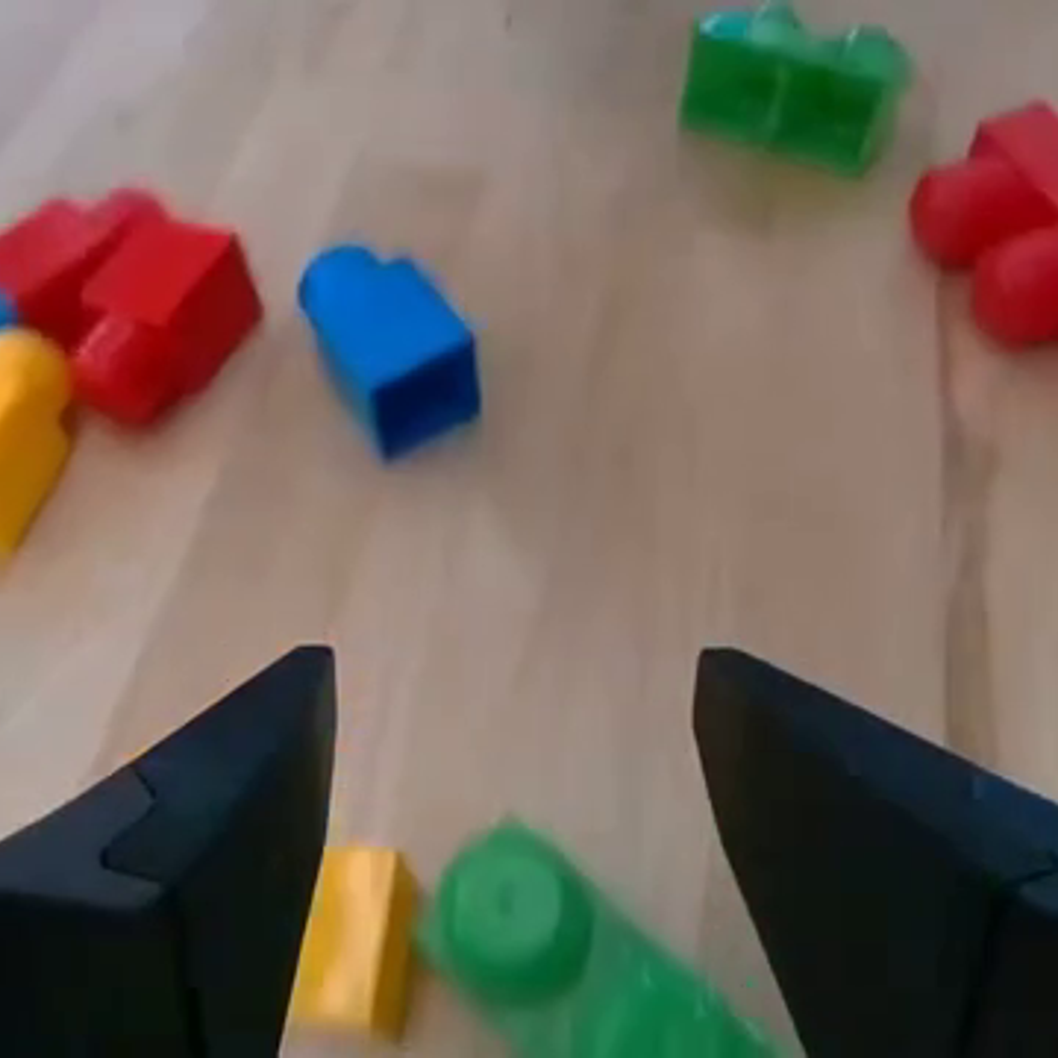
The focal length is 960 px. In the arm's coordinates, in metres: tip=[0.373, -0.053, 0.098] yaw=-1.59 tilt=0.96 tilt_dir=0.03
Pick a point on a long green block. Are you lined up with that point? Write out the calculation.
Long green block: pixel (792, 89)
Spot straight below the gripper: (515, 867)
Gap right in the picture: about 0.099 m
Gap up in the picture: about 0.233 m
Picture right, in the arm's axes = (cos(yaw), sin(yaw)) = (cos(-1.59), sin(-1.59)) = (-0.019, -1.000)
Picture up, in the arm's axes = (-sin(yaw), cos(yaw)) = (1.000, -0.019)
Move = gap right * picture right + gap up * picture up = 0.099 * (-0.019, -1.000) + 0.233 * (1.000, -0.019) = (0.231, -0.103) m
Goal = tip + move = (0.373, -0.053) + (0.231, -0.103) = (0.604, -0.156) m
Length of the move = sqrt(0.231^2 + (-0.103)^2) = 0.253 m
Lined up (within 0.02 m)? 0.253 >= 0.02, so no
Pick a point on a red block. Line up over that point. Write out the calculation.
Red block: pixel (1027, 210)
Spot straight below the gripper: (515, 867)
Gap right in the picture: about 0.146 m
Gap up in the picture: about 0.168 m
Picture right, in the arm's axes = (cos(yaw), sin(yaw)) = (cos(-1.59), sin(-1.59)) = (-0.019, -1.000)
Picture up, in the arm's axes = (-sin(yaw), cos(yaw)) = (1.000, -0.019)
Move = gap right * picture right + gap up * picture up = 0.146 * (-0.019, -1.000) + 0.168 * (1.000, -0.019) = (0.165, -0.149) m
Goal = tip + move = (0.373, -0.053) + (0.165, -0.149) = (0.538, -0.202) m
Length of the move = sqrt(0.165^2 + (-0.149)^2) = 0.222 m
Lined up before moving (within 0.02 m)? 0.222 >= 0.02, so no
